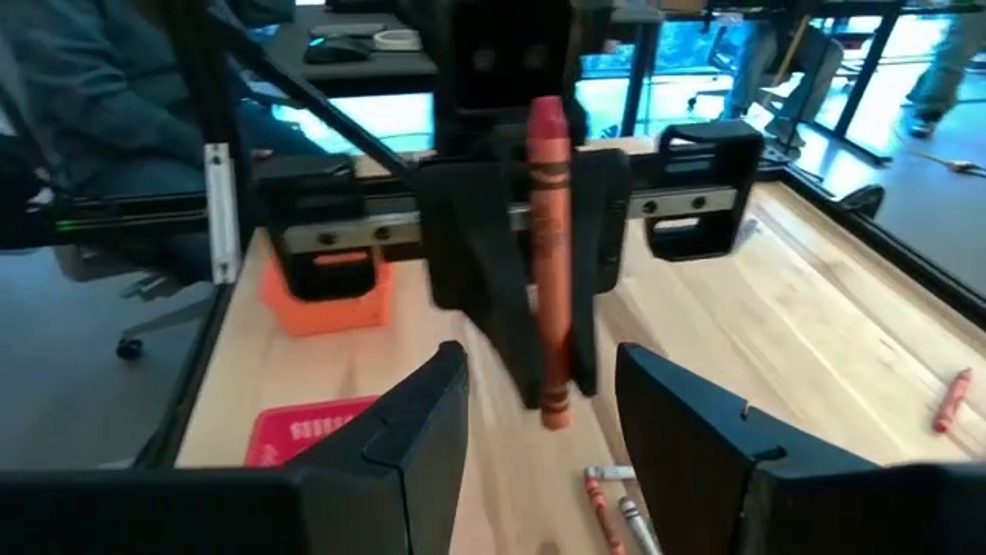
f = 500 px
What's the approach distance from the fingertips to the white-grey crayon at [627, 507]? Measure in millimetres. Tell me briefly.
=> 166mm or so.
From the fingertips, how would one move along the gripper's axes to arrive at the orange crayon at [593, 491]? Measure in millimetres. Tell me briefly.
=> 52mm to the right, 204mm down and 175mm forward in the hand's frame.
What left/right and up/down correction puts the white-grey crayon at [627, 507] dead ahead of the jaws? Measure in millimetres. Tell me briefly.
=> Shift it 74mm to the right and 211mm down.
